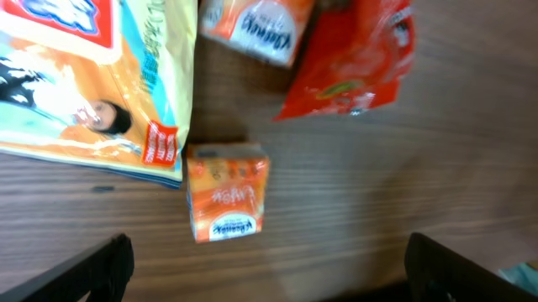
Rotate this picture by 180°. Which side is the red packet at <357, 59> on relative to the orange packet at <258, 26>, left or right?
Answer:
left
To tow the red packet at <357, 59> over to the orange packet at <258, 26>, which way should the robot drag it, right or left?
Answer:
left
